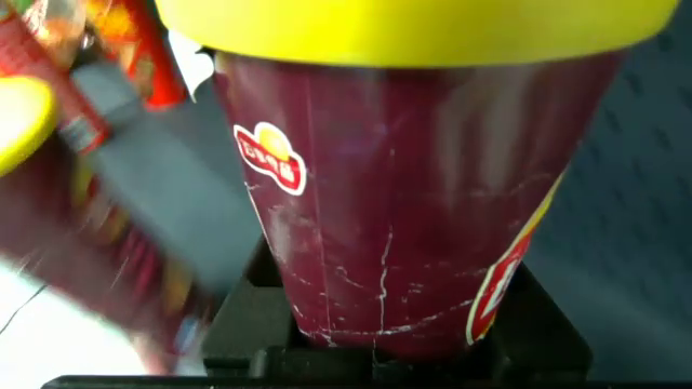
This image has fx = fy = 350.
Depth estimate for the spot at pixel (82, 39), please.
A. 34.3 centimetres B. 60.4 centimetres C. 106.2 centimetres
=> B.
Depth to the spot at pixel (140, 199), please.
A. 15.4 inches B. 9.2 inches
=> A.
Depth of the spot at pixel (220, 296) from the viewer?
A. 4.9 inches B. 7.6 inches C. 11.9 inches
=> C.
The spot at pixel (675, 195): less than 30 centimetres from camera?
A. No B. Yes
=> B.
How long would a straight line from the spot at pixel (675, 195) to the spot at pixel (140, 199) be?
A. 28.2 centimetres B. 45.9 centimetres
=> B.
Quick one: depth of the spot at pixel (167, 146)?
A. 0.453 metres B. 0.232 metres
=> A.
